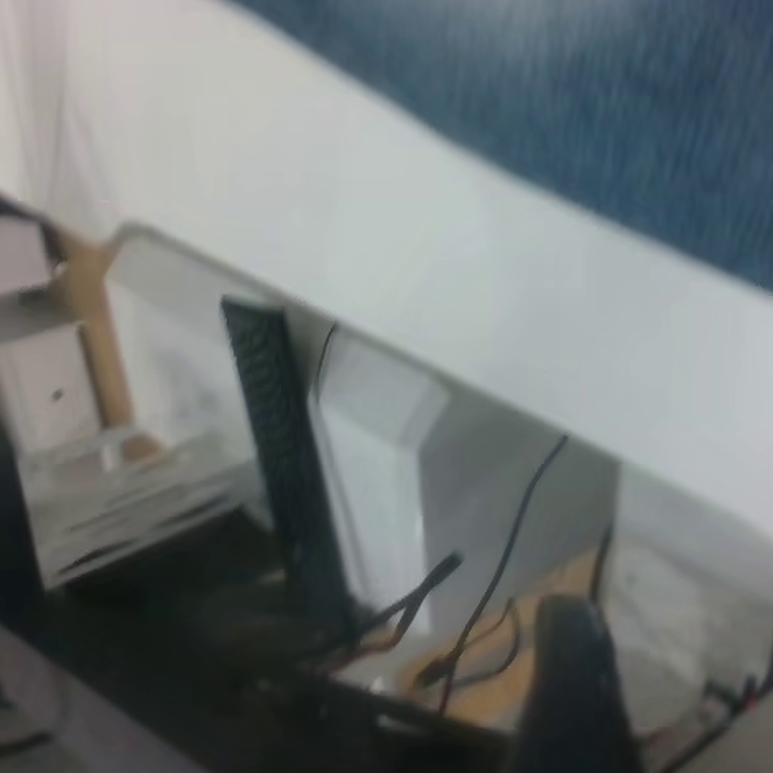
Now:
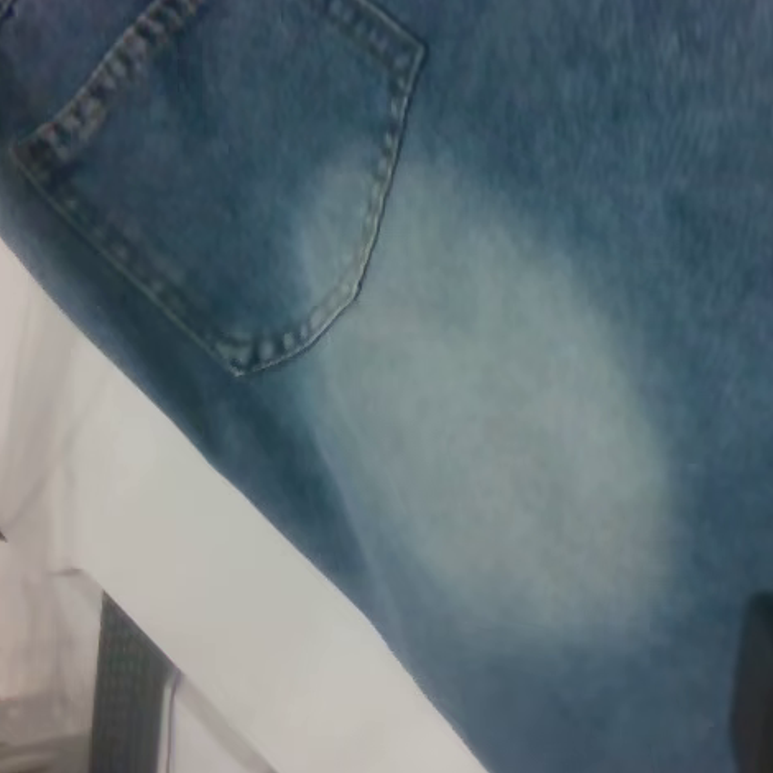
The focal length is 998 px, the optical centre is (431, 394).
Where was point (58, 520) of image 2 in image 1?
[96, 182]
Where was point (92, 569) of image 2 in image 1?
[141, 215]
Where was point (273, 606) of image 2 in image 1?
[307, 156]
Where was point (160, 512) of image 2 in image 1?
[176, 116]
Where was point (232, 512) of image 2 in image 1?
[238, 73]
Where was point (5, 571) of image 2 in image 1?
[138, 338]
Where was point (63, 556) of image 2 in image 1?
[111, 211]
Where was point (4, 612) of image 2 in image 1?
[149, 376]
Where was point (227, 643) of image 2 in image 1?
[278, 223]
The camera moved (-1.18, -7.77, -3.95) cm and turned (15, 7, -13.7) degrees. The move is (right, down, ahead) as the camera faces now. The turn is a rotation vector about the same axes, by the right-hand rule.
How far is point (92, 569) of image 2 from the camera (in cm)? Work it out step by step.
Same point in image 1: (141, 215)
Lens distortion: small
Without the rotation = (141, 215) rotated by (-15, -7, 13.7) degrees = (33, 395)
Parallax in y = 395 - 569 = -174 px
Pixels from centre = 395 - 394 = 1 px
Depth = (focal length · move down - pixels from centre · move ahead) / parallax = (998 · (-7.77) - 1 · (-3.95)) / (-174) = (-7754.46 - (-3.95)) / (-174) = -7750.51 / (-174) = 44.5 cm
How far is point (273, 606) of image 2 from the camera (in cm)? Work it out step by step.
Same point in image 1: (307, 156)
Lens distortion: small
Without the rotation = (307, 156) rotated by (-15, -7, 13.7) degrees = (216, 381)
Parallax in y = 381 - 606 = -225 px
Pixels from centre = 381 - 394 = -13 px
Depth = (focal length · move down - pixels from centre · move ahead) / parallax = (998 · (-7.77) - (-13) · (-3.95)) / (-225) = (-7754.46 - 51.35) / (-225) = -7805.81 / (-225) = 34.7 cm
